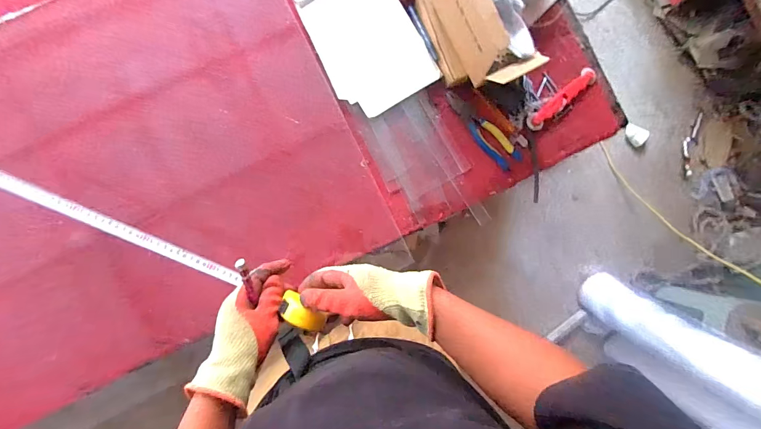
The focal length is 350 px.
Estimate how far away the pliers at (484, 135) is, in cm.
70.2
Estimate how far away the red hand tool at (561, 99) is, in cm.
71.7
